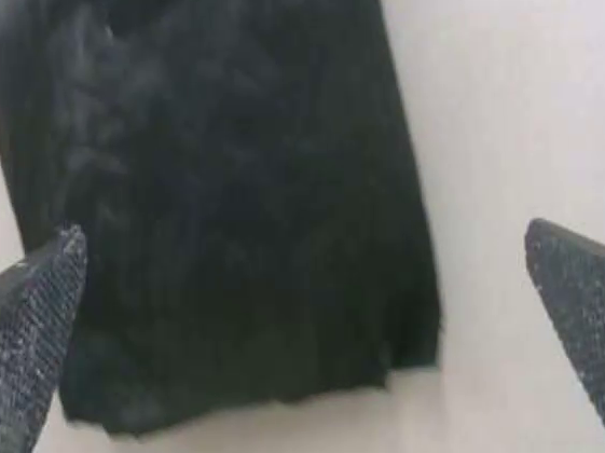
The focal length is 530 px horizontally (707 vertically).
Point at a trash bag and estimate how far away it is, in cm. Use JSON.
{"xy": [180, 38], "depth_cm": 35.7}
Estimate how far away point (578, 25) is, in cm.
33.3
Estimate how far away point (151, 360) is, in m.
0.427
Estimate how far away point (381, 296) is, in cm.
37.5
